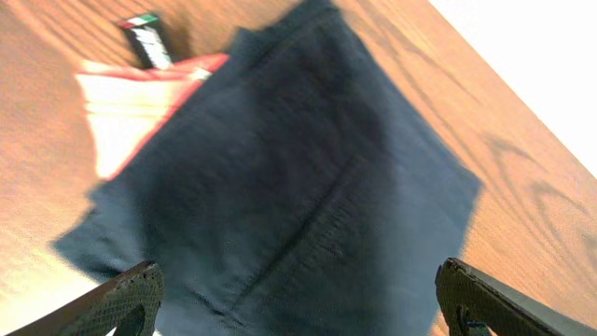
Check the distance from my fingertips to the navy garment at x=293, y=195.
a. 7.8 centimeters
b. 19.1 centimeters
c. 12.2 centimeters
c.

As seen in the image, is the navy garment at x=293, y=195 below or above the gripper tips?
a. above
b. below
a.

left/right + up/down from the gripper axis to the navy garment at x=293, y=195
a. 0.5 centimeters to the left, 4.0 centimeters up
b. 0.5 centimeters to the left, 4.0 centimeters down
b.

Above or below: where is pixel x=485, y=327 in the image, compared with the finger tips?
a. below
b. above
a.

